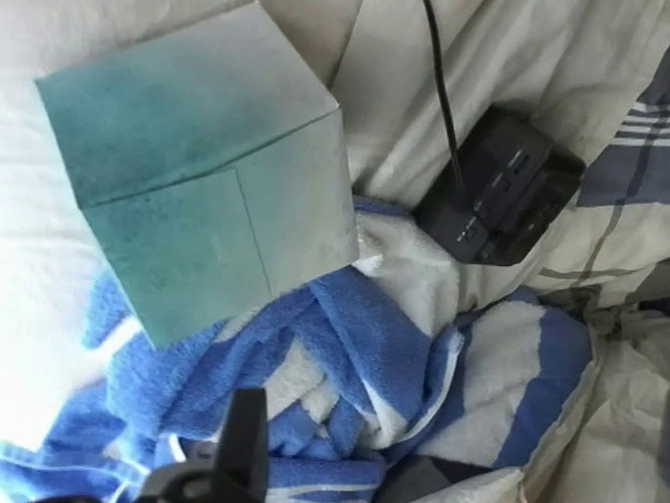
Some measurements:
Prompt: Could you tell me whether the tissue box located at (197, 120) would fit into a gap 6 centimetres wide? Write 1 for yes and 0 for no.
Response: 0

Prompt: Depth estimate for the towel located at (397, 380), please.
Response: roughly 58.4 centimetres

